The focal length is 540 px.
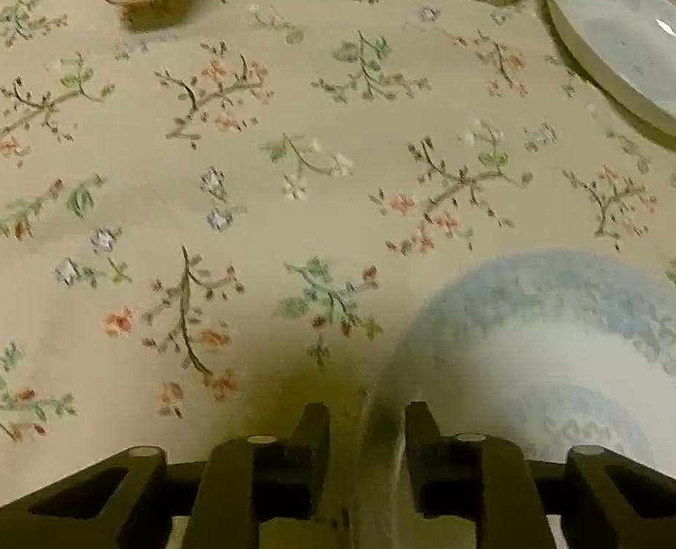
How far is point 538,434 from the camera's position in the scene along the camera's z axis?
0.186 meters

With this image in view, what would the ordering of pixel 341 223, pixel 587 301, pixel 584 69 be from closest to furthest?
1. pixel 587 301
2. pixel 341 223
3. pixel 584 69

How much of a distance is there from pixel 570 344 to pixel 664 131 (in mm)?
199

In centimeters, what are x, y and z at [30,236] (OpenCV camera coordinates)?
(-13.0, -1.6, 20.1)

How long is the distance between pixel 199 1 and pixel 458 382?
25.9cm

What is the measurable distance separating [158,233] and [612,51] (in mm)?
323

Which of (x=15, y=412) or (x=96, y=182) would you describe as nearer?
(x=15, y=412)

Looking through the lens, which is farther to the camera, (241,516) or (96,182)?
(96,182)

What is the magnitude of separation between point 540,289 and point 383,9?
7.93 inches

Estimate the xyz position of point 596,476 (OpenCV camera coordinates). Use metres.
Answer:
(0.043, 0.034, 0.078)

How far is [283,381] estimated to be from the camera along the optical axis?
19.7cm

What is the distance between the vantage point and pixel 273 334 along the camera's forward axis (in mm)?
203

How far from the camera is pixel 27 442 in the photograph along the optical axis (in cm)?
16.6

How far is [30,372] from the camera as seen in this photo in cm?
17.8

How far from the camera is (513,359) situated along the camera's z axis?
0.643ft

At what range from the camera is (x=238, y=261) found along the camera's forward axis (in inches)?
8.45

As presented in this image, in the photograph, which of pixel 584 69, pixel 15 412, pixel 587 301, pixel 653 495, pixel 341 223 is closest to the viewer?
pixel 653 495

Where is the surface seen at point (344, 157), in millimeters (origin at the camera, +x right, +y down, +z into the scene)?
(3, -55, 251)

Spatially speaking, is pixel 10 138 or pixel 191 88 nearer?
pixel 10 138

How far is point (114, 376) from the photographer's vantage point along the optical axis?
185 millimetres

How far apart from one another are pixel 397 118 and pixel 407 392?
0.153 m

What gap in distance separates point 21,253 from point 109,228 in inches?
1.60

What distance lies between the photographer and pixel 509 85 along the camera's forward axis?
0.289 metres
